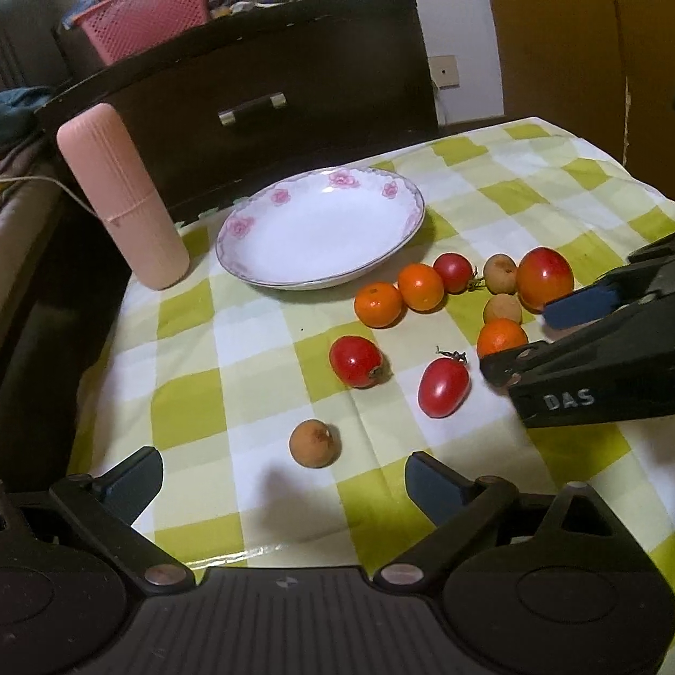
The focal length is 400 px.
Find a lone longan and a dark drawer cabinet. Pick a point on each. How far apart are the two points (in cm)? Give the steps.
Lone longan: pixel (314, 444), depth ≈ 21.1 cm
Dark drawer cabinet: pixel (255, 97), depth ≈ 44.8 cm
Gap across the image ≈ 39.9 cm
Depth gap = 44.8 − 21.1 = 23.7 cm
Straight-line distance = √(gap across the image² + depth gap²) = √(39.9² + 23.7²) = 46.4 cm
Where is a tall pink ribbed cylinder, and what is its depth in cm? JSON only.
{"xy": [123, 197], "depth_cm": 30.8}
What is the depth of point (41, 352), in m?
0.337
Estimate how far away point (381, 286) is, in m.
0.268
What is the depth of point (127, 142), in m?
0.289
